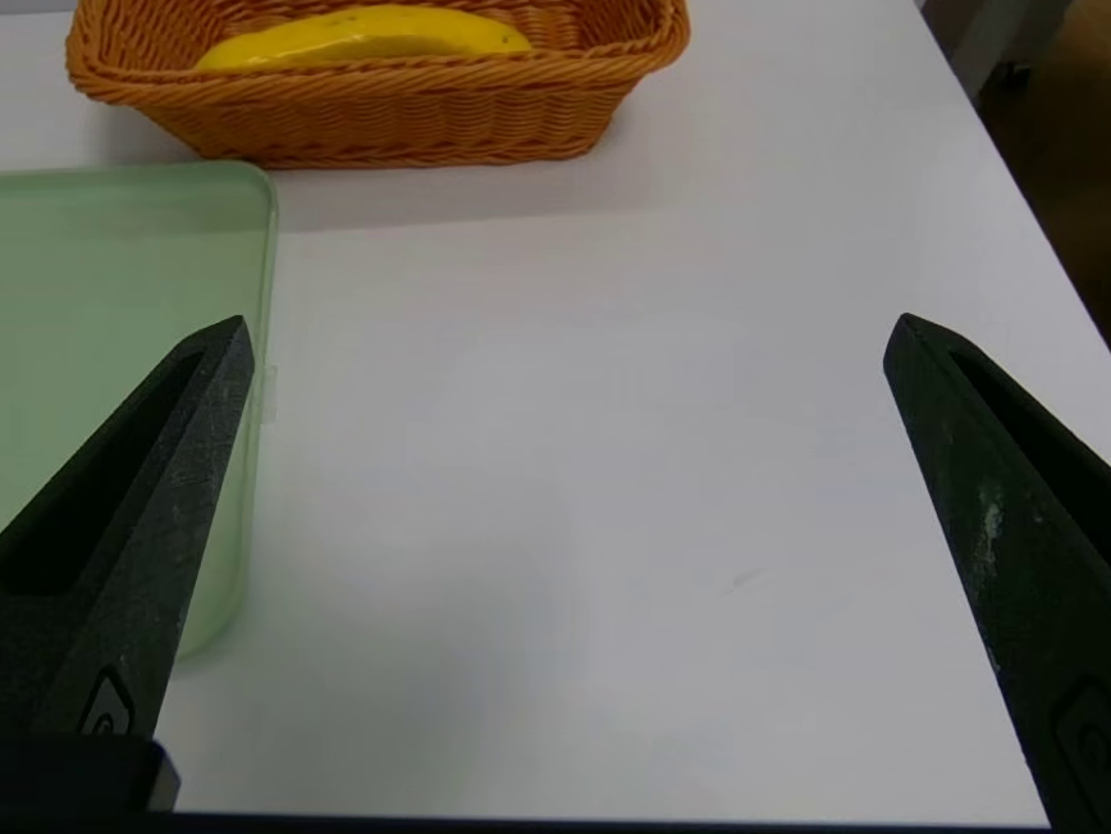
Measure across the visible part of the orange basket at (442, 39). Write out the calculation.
Physical size ≈ 29.1 cm
Endpoints: (68, 39), (687, 39)
Size in pixels = 687 - 68 = 619 px
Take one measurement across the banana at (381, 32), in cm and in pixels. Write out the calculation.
Physical size ≈ 15.5 cm
Endpoints: (217, 44), (506, 24)
Size in pixels = sqrt((506 - 217)^2 + (44 - 24)^2) = 290 px
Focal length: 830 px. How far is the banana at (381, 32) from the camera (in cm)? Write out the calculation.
Distance from the camera = focal length * physical size / size in pixels = 830 * 15.5 / 290 = 44.4 cm
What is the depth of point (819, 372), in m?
0.391
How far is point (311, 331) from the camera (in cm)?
40.5
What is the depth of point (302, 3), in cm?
52.0
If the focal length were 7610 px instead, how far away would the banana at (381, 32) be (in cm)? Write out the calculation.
Distance from the camera = focal length * physical size / size in pixels = 7610 * 15.5 / 290 = 406.7 cm
